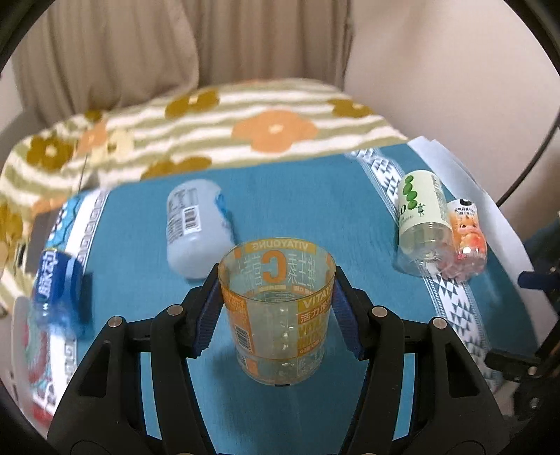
Find the depth of point (177, 310). Round it. Reply in plain English. Answer: Point (177, 310) lies at roughly 0.07 m from the camera.
How much distance separates the camera from point (260, 229)? Round it. Reply in plain English. Answer: The estimated depth of point (260, 229) from the camera is 0.23 m.
Let me check the distance from point (152, 279) to point (260, 229). Round it. Reply in plain English. Answer: Between point (152, 279) and point (260, 229), the distance is 0.13 m.
Is it more than 0.038 m from the camera to point (267, 315)? Reply YES or NO. Answer: YES
How much is the distance from point (178, 44) to point (352, 213)? Round it. Reply in plain English. Answer: Point (178, 44) and point (352, 213) sit about 1.16 m from each other.
dist point (177, 310) to point (333, 390)? Round it. Reply in plain English. Answer: The straight-line distance between point (177, 310) and point (333, 390) is 0.15 m.
Which is the more distant of point (152, 279) and point (178, 44)? Reply in plain English. Answer: As for point (152, 279) and point (178, 44), the farther away is point (178, 44).
